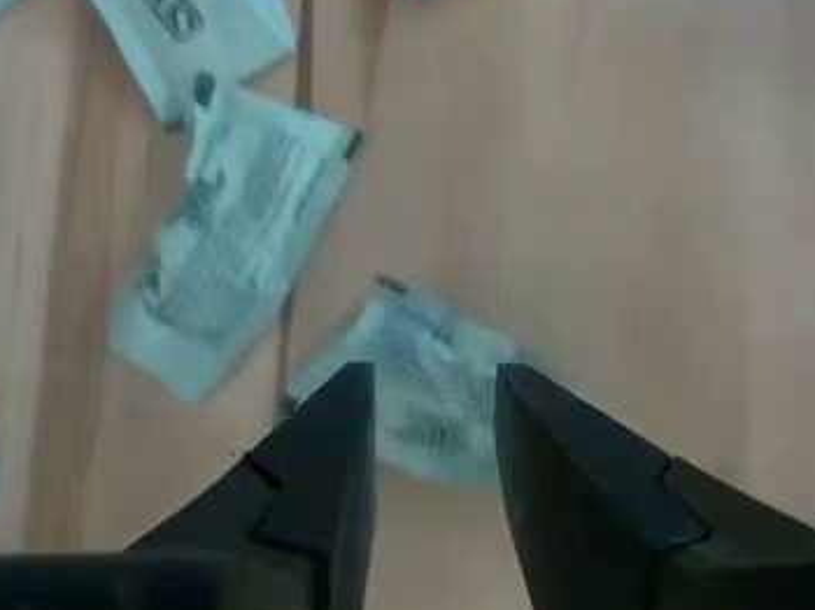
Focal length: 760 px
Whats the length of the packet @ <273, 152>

I make the packet @ <273, 152> about 5.5 centimeters.

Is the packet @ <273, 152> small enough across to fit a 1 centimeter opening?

No.

